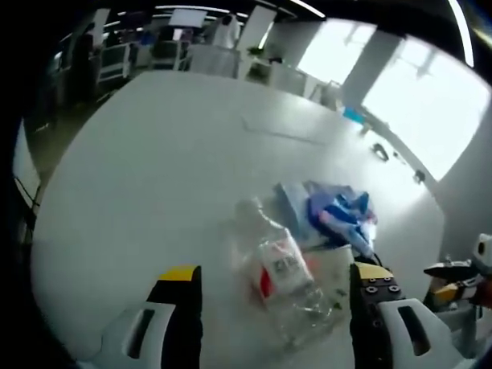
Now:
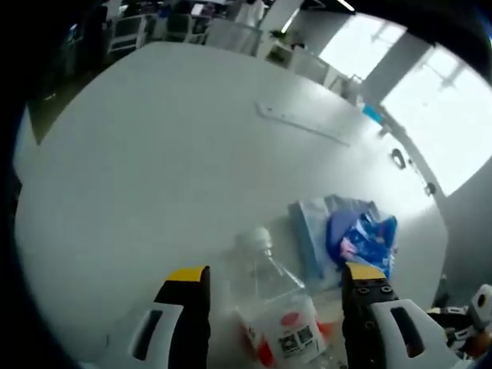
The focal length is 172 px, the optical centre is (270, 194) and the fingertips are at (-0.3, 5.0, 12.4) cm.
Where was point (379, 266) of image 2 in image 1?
[356, 229]
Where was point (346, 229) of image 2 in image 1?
[324, 205]
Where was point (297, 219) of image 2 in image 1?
[280, 196]
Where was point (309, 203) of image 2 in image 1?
[290, 188]
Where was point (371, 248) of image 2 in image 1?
[348, 217]
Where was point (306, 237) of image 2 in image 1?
[290, 210]
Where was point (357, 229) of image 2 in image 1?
[334, 204]
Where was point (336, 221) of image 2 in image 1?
[315, 200]
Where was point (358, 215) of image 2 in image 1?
[335, 195]
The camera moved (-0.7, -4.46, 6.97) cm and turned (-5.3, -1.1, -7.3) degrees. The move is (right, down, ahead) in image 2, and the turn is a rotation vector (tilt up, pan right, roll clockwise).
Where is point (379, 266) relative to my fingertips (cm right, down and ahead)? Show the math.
Match in image 1: (356, 229)
Lens distortion: too large to triangulate
Depth by eye ≈ 16.1 cm
Right of the camera ≈ 12.9 cm
Down from the camera ≈ 8.5 cm
Offset = (right, down, depth) - fingertips = (12.9, 8.5, 16.1) - (-0.3, 5.0, 12.4) = (13.2, 3.5, 3.7) cm
Would the fingertips close on that exact spot? no
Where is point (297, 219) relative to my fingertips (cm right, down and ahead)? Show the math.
Match in image 1: (280, 196)
Lens distortion: small
Corrected for the turn = (280, 196) rotated by (5.3, 1.1, 7.3) degrees = (284, 182)
Parallax in y = 182 - 219 = -37 px
Pixels from centre = 182 - 194 = -12 px
Depth = (focal length · move down - pixels from centre · move ahead) / parallax = (172 · (-4.46) - (-12) · 6.97) / (-37) = (-767.12 - (-83.64)) / (-37) = -683.48 / (-37) = 18.5 cm
Right of the camera = (x - centre x) · depth / focal length = (297 - 270) · 18.5 / 172 = 2.9 cm
Down from the camera = (y - centre y) · depth / focal length = (219 - 194) · 18.5 / 172 = 2.7 cm
Offset = (right, down, depth) - fingertips = (2.9, 2.7, 18.5) - (-0.3, 5.0, 12.4) = (3.2, -2.3, 6.1) cm
Would the fingertips close on that exact spot? no
